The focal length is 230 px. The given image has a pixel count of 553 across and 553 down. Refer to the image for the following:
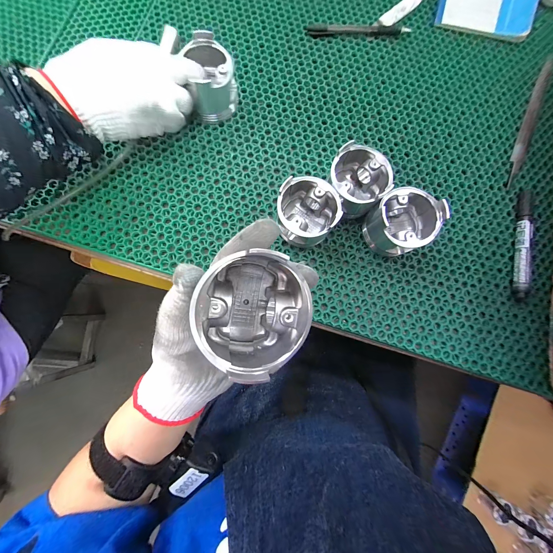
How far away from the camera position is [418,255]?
304mm

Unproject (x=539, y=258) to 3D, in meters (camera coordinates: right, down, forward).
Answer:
(0.329, -0.023, 0.292)

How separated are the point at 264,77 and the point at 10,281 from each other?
1.967ft

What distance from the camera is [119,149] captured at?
0.313 metres

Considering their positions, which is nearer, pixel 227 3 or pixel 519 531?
pixel 227 3

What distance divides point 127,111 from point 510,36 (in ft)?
1.736

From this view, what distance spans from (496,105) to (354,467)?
49.5cm

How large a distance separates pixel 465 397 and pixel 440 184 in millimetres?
907

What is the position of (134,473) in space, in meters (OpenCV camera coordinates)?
(-0.118, 0.165, 0.195)

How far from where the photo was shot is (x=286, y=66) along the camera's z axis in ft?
1.114

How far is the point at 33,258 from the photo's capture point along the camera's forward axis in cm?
52.1

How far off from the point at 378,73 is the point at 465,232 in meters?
0.259

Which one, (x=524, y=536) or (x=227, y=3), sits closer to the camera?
(x=227, y=3)

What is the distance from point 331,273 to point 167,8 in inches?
18.16

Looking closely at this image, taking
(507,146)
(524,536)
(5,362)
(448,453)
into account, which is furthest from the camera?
(448,453)

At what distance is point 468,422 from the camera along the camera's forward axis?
0.852 metres

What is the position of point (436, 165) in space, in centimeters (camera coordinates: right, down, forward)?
(22.0, -15.2, 32.1)

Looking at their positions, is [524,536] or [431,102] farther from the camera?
[524,536]

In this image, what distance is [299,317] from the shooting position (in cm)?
14.3

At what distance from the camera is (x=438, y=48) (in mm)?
347

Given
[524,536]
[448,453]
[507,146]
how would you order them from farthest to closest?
[448,453], [524,536], [507,146]

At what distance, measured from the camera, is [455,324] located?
292 millimetres

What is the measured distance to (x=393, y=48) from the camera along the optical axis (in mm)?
346
